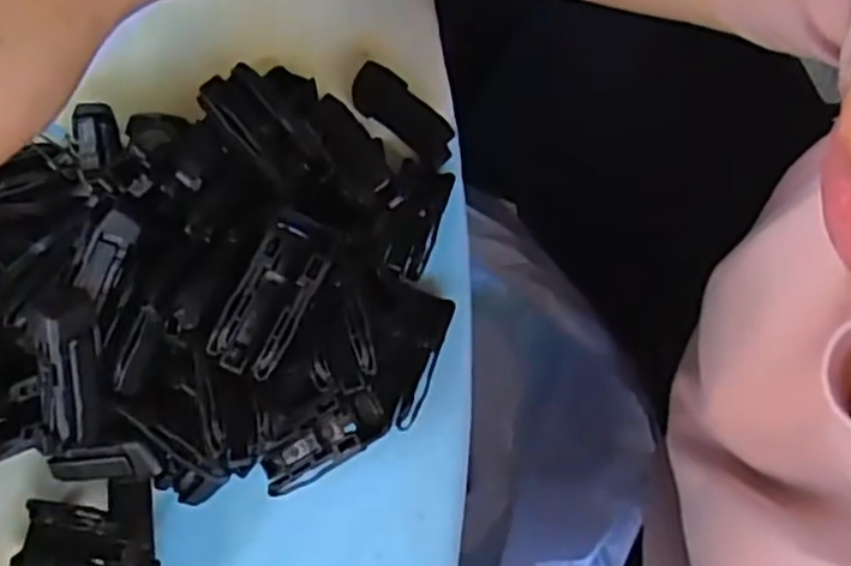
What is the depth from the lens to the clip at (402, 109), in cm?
30.6
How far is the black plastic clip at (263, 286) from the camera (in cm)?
22.9
